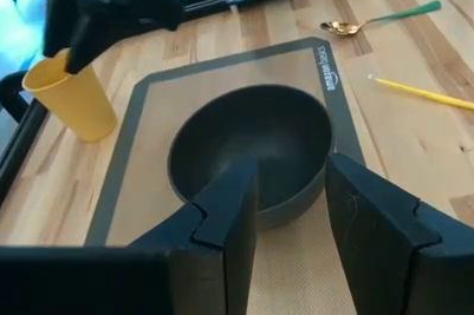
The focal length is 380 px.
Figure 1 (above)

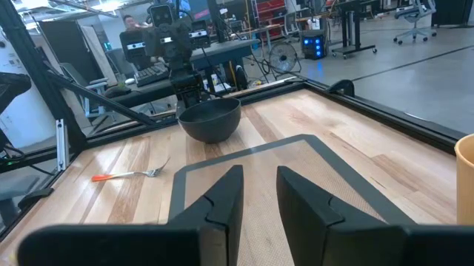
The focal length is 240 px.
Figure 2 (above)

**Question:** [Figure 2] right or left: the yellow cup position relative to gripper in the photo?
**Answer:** Right

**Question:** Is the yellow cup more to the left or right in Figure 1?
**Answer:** Left

